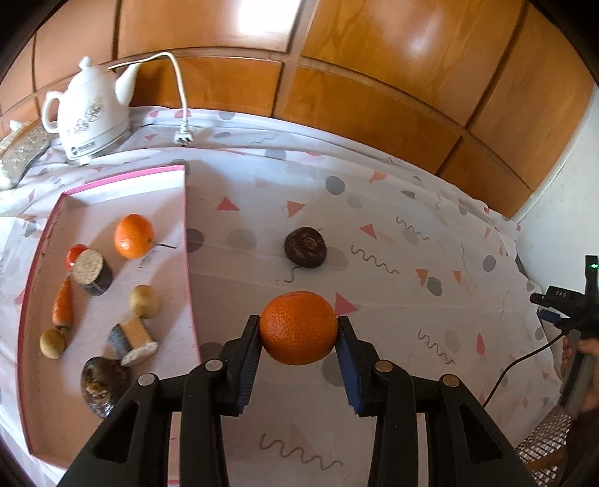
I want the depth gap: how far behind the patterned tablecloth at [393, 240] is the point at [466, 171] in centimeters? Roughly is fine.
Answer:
11 cm.
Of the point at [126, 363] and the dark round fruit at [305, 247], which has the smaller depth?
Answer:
The point at [126, 363].
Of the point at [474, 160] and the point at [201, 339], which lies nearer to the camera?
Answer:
The point at [201, 339].
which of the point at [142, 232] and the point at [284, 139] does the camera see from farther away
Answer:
The point at [284, 139].
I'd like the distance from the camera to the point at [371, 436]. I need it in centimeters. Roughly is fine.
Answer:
14 cm.
